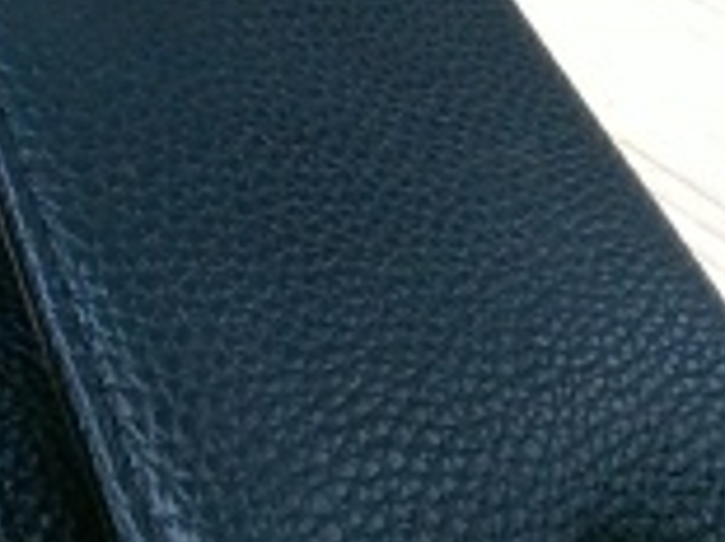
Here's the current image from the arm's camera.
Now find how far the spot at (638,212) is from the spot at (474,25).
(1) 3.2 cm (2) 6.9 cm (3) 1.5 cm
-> (1)
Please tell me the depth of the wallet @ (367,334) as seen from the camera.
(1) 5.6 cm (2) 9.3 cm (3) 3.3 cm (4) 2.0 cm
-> (2)
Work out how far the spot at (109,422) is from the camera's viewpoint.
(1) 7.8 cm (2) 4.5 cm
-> (1)
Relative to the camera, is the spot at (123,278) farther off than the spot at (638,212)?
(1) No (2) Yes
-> (1)
